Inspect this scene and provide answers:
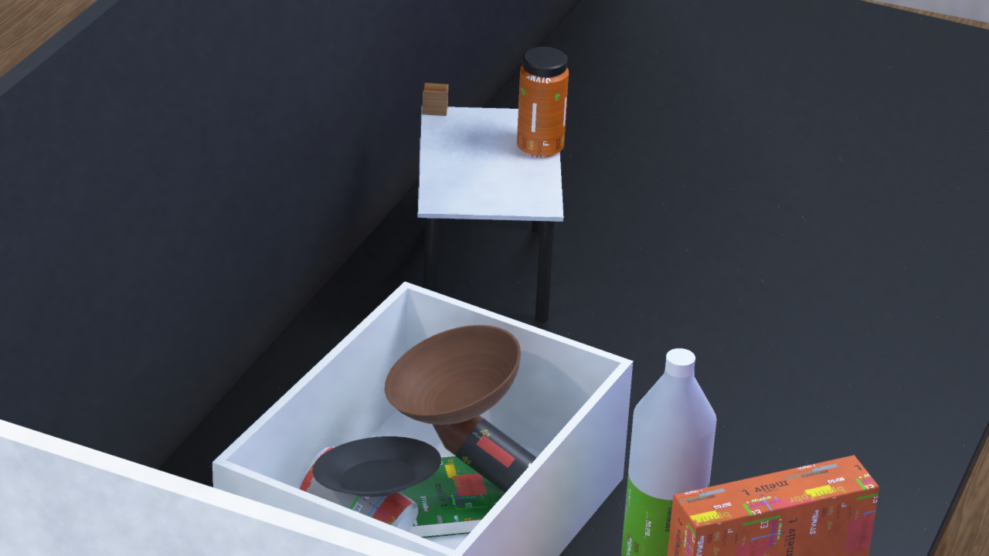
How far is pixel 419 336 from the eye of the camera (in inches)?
116.83

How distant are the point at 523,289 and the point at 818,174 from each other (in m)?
0.517

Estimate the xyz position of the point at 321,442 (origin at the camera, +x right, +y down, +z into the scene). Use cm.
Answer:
(-19.7, 18.8, 285.9)

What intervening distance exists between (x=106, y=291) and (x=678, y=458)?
0.658 m

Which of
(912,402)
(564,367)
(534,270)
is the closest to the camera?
(564,367)

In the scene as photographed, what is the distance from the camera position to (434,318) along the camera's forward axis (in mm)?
2942

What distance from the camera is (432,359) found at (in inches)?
113.01

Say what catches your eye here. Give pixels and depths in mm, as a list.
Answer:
- bottle (666, 454): 2624 mm

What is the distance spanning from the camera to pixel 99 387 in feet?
9.196

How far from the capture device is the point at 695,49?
379.4 cm

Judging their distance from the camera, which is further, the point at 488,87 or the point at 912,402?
the point at 488,87

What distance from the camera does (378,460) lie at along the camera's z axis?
108.31 inches

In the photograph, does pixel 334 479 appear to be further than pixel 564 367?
No

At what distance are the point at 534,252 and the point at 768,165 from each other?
41.0 centimetres

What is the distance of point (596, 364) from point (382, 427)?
0.968 ft

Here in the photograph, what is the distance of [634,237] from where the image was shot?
3358mm

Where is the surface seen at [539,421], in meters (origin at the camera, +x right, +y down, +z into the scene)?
(0.053, 0.168, 2.939)

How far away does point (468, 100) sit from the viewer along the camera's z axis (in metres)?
3.671
